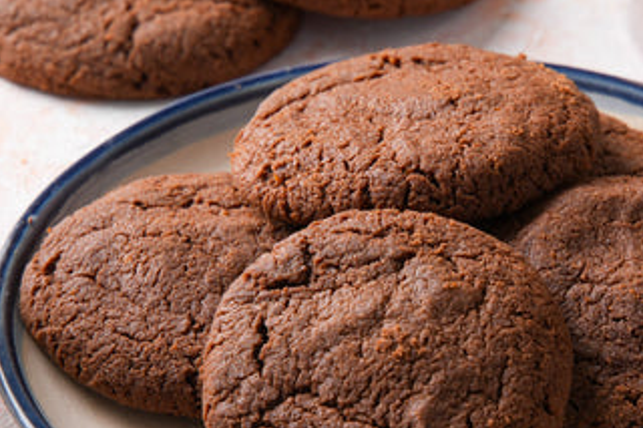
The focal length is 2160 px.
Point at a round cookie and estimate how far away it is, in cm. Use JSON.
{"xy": [382, 378], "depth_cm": 45.1}
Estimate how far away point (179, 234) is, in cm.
50.7
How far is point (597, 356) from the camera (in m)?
0.47
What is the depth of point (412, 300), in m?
0.46
